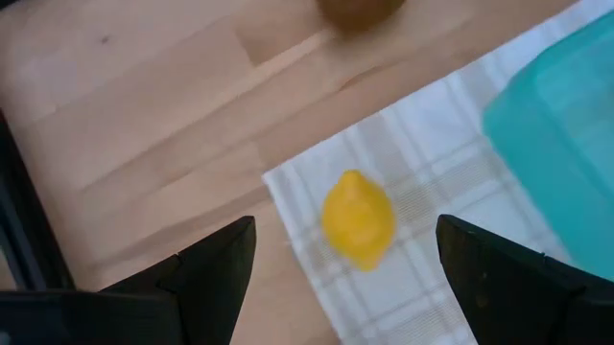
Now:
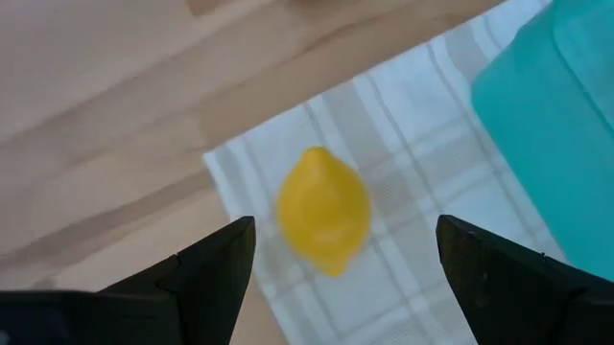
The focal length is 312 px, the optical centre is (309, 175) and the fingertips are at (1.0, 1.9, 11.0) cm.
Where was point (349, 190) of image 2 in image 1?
[377, 203]
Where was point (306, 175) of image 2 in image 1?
[344, 192]
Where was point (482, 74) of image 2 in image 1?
[491, 104]
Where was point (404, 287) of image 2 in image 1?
[426, 281]
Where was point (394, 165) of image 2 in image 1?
[416, 181]
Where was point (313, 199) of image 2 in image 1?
[349, 211]
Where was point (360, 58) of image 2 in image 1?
[385, 95]
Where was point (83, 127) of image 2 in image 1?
[172, 154]
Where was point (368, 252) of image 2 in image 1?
[395, 252]
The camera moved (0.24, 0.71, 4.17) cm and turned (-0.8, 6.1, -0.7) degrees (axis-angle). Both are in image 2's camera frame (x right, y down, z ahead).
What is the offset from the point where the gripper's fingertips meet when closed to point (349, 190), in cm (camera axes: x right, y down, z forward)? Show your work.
Same point in image 1: (377, 203)
Lens distortion: small
Corrected for the turn = (377, 203) rotated by (0.8, -6.1, 0.7) degrees = (342, 199)
Disparity in y = 199 − 190 = 9 px, too small to triangulate
Depth ≈ 13.1 cm
Right of the camera = (x − centre x) × depth ÷ focal length = (349 − 309) × 13.1 ÷ 312 = 1.7 cm
Down from the camera = (y − centre y) × depth ÷ focal length = (190 − 175) × 13.1 ÷ 312 = 0.6 cm
Offset = (right, down, depth) − fingertips = (1.7, 0.6, 13.1) − (1.0, 1.9, 11.0) = (0.7, -1.3, 2.1) cm
If I closed now, would that point be between the fingertips? no
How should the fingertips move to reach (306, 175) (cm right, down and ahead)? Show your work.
Same point in image 1: (344, 192)
Lens distortion: small
Corrected for the turn = (344, 192) rotated by (0.8, -6.1, 0.7) degrees = (310, 188)
Disparity in y = 188 − 175 = 13 px
Pixels from centre = 188 − 175 = 13 px
Depth = (focal length × move down − pixels from centre × move ahead) ÷ disparity = (312 × 0.71 − 13 × 4.17) ÷ 13 = (221.52 − 54.21) ÷ 13 = 167.31 ÷ 13 = 12.9 cm
Right of the camera = (x − centre x) × depth ÷ focal length = (306 − 309) × 12.9 ÷ 312 = -0.1 cm
Down from the camera = (y − centre y) × depth ÷ focal length = (175 − 175) × 12.9 ÷ 312 = 0.0 cm
Offset = (right, down, depth) − fingertips = (-0.1, 0.0, 12.9) − (1.0, 1.9, 11.0) = (-1.1, -1.9, 1.9) cm
If I closed now, would that point be between the fingertips? no
